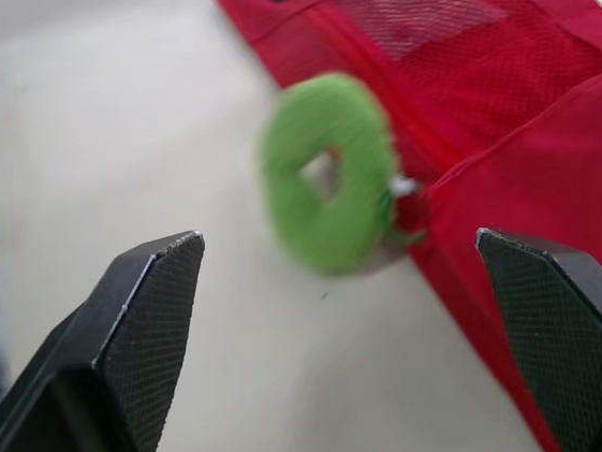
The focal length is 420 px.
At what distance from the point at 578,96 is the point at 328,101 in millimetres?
117

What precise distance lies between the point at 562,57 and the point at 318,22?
0.127 m

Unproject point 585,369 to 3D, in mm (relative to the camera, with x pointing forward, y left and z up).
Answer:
(64, -43, -22)

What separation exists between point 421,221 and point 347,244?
3.2 cm

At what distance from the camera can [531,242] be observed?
0.083 m

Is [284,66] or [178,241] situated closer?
[178,241]

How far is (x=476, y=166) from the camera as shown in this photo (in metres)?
0.171

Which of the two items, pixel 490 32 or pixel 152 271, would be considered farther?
pixel 490 32

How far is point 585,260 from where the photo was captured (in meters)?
0.073

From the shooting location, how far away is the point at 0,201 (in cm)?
19.5

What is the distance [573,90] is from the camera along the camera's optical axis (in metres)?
0.188

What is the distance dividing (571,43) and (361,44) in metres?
0.105

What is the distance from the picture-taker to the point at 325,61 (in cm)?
22.1

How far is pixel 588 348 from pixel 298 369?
0.099m

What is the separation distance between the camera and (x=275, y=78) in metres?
0.222

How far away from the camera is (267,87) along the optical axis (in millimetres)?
220

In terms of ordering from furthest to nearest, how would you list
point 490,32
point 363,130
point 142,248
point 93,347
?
1. point 490,32
2. point 363,130
3. point 142,248
4. point 93,347

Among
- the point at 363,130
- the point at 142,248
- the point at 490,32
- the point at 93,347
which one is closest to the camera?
the point at 93,347

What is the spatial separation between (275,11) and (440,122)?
12.4cm

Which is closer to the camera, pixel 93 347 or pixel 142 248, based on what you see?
pixel 93 347

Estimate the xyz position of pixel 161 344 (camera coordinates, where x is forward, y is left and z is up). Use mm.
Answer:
(73, 24, -21)

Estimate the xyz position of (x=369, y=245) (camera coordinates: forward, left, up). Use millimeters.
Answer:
(160, -26, -7)

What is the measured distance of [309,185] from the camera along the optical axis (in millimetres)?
168
